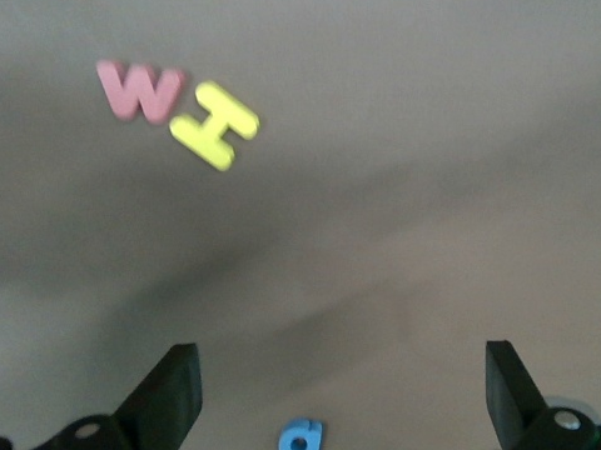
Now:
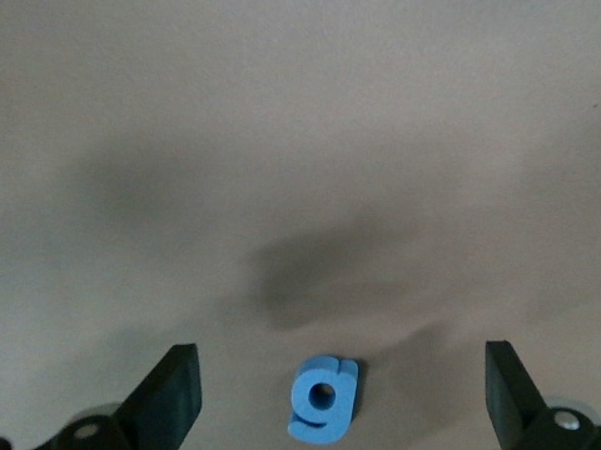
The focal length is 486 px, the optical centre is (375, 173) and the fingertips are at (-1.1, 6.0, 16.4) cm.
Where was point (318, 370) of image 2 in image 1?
[296, 429]
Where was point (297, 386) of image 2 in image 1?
[282, 440]
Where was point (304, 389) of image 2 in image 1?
[286, 441]
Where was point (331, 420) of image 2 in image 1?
out of view
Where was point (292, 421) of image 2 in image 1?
out of view
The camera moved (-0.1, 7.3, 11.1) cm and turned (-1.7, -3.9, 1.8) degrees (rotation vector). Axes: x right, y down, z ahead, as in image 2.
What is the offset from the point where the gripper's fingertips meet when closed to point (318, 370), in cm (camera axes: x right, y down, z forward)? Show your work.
Same point in image 1: (296, 429)
Lens distortion: too large to triangulate
Estimated depth: about 17.4 cm
Right of the camera = (x - centre x) * depth / focal length = (318 - 375) * 17.4 / 486 = -2.0 cm
Down from the camera = (y - centre y) * depth / focal length = (370 - 173) * 17.4 / 486 = 7.1 cm
From the fingertips = (right, down, depth) - fingertips = (-2.0, 7.1, 17.4) - (-1.1, 6.0, 16.4) = (-0.9, 1.1, 1.0) cm
Between the fingers? maybe
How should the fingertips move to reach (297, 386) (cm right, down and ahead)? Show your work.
Same point in image 1: (282, 440)
Lens distortion: small, but there's too little parallax to triangulate reliably
Estimated depth: about 17.5 cm
Right of the camera: about -2.9 cm
Down from the camera: about 7.8 cm
From the fingertips = (right, down, depth) - fingertips = (-2.9, 7.8, 17.5) - (-1.1, 6.0, 16.4) = (-1.8, 1.8, 1.1) cm
Between the fingers? no
